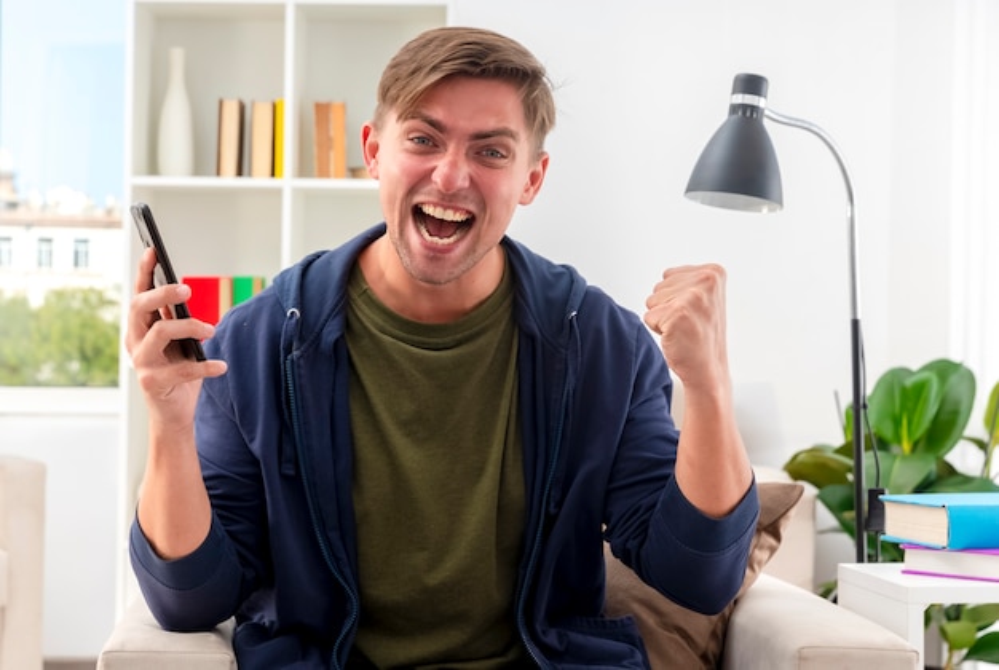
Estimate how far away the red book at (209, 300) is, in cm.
374.6
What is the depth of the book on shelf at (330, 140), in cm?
390.2
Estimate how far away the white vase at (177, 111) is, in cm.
386.9
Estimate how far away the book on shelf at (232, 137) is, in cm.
389.6
